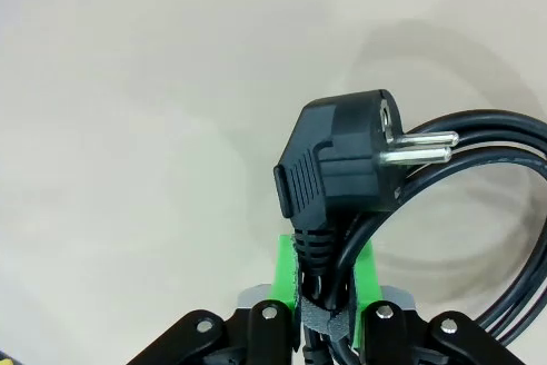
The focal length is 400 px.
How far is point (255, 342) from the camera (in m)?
0.098
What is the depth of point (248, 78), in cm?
17.7
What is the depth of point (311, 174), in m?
0.116
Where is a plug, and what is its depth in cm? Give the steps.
Position in the image: (347, 158)
Edge pixels: (292, 130), (378, 211)
Size in pixels = sqrt((378 - 292)^2 + (211 - 130)^2) = 118 px
Real size ≈ 3.5 cm
Distance = focal length * real size / size in pixels = 400 * 3.5 / 118 = 11.9 cm
